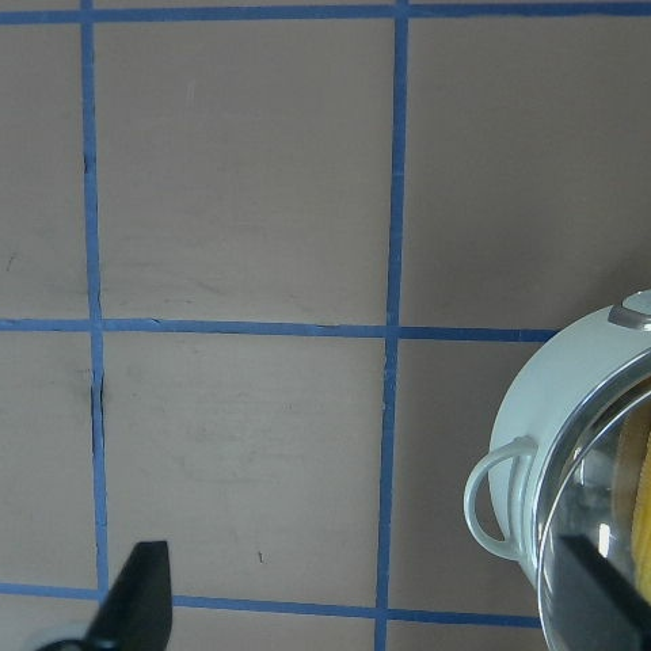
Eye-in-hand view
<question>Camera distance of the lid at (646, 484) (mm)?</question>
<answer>421 mm</answer>
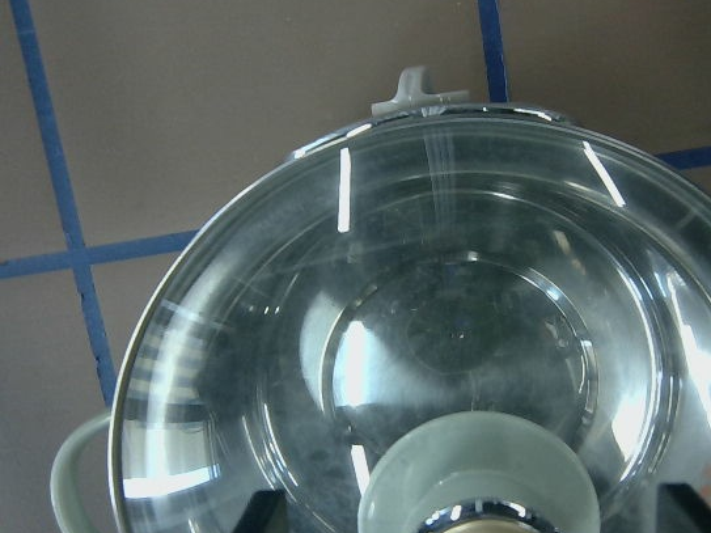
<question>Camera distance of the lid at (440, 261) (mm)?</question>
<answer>253 mm</answer>
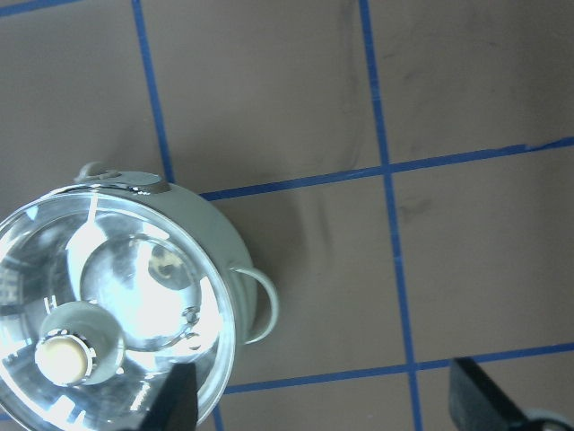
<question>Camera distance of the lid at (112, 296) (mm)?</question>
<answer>409 mm</answer>
